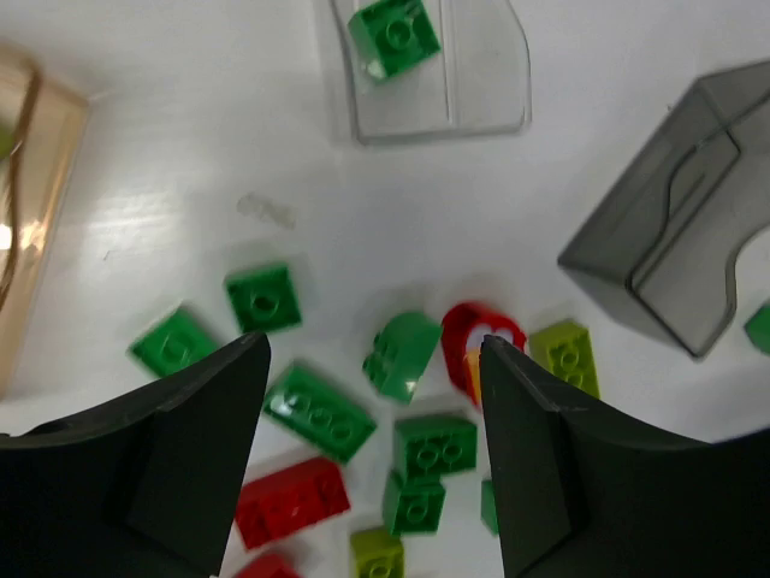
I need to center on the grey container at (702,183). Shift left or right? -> right
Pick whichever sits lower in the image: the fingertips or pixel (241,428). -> pixel (241,428)
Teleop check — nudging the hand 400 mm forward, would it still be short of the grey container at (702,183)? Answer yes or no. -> no
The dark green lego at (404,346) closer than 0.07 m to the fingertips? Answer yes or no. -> no
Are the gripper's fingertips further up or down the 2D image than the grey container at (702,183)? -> down
